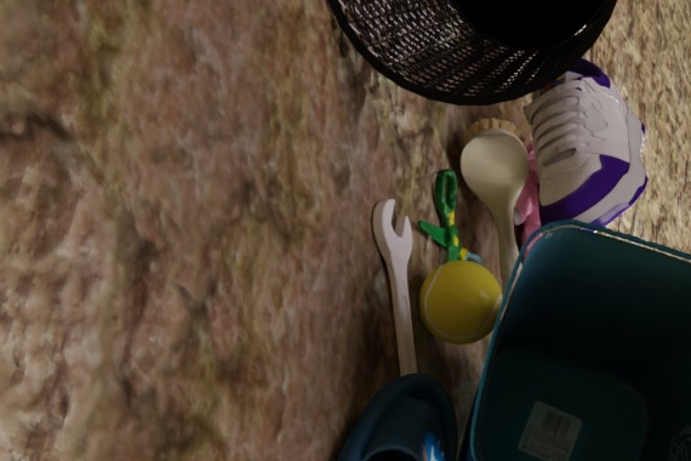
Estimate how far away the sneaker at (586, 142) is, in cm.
98.5
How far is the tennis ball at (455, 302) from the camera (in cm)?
85.6
